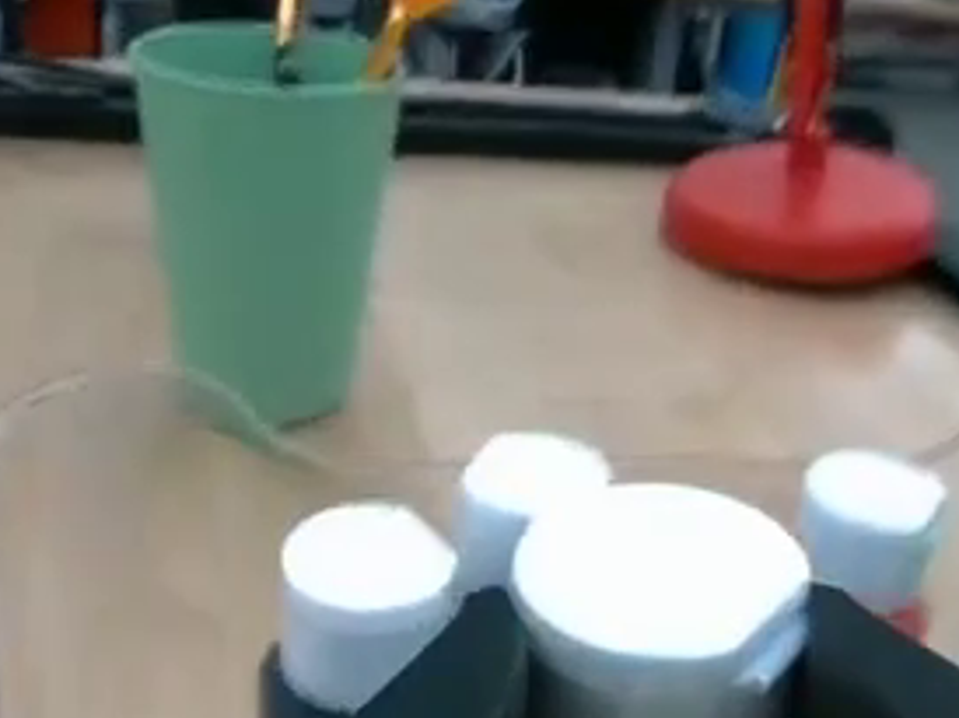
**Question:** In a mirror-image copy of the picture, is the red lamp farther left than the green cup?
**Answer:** Yes.

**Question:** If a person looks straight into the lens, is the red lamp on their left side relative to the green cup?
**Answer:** Yes.

